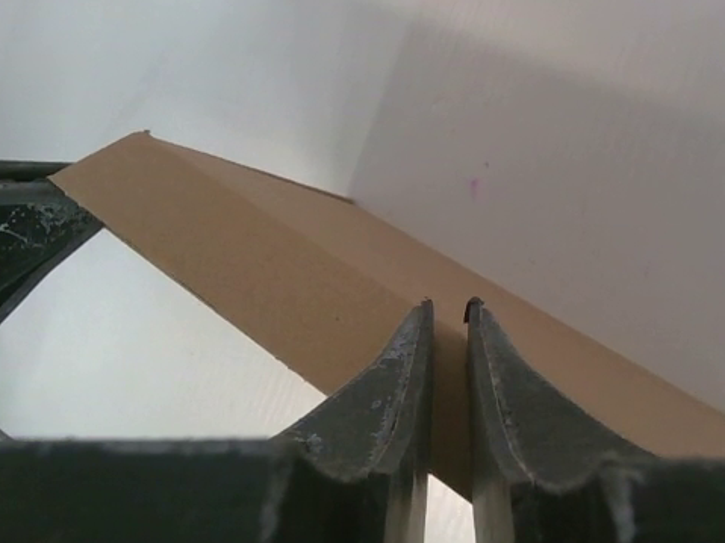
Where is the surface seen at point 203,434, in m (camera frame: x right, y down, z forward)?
(-0.084, 0.089, 0.374)

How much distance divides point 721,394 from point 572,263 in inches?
3.03

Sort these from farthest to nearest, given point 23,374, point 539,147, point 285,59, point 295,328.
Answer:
point 23,374, point 285,59, point 539,147, point 295,328

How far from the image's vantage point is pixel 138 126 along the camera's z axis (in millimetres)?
405

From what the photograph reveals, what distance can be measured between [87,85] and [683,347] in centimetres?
37.9

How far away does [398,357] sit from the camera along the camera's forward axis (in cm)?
11.0

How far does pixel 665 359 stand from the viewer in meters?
0.246

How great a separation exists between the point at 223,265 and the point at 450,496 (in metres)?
0.175

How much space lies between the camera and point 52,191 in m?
0.200

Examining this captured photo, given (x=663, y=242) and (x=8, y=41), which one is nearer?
(x=663, y=242)

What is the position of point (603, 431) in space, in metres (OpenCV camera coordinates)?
(0.030, 0.020, 0.078)

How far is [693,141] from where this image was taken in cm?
24.0

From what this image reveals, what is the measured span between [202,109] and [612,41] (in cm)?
22.7

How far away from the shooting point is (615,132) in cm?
25.7

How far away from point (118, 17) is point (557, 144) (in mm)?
291

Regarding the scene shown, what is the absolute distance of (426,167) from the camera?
0.303 metres

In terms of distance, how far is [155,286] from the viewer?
1.297 ft

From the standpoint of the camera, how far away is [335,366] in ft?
0.509

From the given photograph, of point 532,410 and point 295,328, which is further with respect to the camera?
point 295,328

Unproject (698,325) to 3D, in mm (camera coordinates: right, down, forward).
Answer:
(131, 22, 239)

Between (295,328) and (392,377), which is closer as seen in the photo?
(392,377)

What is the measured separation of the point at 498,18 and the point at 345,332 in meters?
0.190

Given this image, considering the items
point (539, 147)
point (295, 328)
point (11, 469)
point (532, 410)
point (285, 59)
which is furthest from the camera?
point (285, 59)
